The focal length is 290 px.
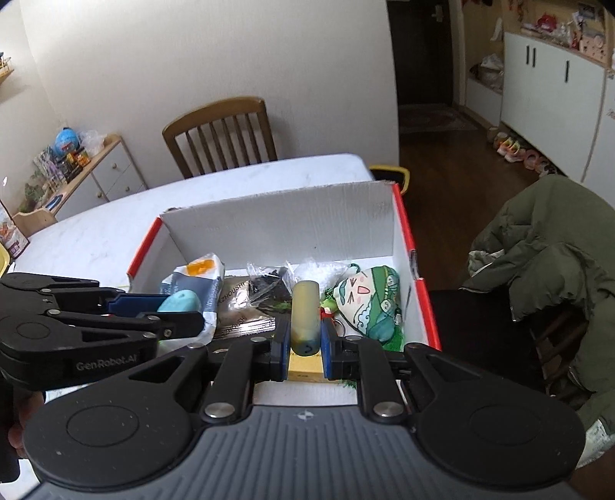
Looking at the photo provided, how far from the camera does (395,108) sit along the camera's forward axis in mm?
1095

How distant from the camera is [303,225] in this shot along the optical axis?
31.8cm

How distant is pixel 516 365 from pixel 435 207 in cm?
114.5

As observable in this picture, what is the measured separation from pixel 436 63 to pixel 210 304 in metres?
2.948

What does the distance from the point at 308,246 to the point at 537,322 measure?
561mm

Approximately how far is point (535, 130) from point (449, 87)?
1.222m

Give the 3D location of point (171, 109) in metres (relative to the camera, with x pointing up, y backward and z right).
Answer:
(0.645, -1.042, -0.583)

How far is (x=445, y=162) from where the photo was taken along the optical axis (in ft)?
5.708

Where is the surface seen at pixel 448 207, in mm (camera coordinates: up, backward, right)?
(278, -1448, 798)

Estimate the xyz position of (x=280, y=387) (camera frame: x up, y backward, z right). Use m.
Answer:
(-0.125, -0.257, -0.024)

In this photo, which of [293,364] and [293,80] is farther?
[293,80]

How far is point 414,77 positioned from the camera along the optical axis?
220.6 cm

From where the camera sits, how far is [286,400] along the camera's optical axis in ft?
0.812

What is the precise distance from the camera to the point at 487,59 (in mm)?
1638

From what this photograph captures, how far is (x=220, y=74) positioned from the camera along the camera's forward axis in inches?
37.78

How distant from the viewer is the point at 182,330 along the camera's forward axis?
6.85 inches

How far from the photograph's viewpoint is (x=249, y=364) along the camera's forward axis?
0.079 m

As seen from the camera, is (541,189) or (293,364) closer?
(293,364)

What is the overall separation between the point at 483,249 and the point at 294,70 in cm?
93.8

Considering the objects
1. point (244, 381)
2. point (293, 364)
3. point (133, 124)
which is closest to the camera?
point (244, 381)

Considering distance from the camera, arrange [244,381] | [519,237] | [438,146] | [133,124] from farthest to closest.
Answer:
[438,146]
[133,124]
[519,237]
[244,381]

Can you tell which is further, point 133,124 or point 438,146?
point 438,146

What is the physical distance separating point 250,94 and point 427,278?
3.550ft
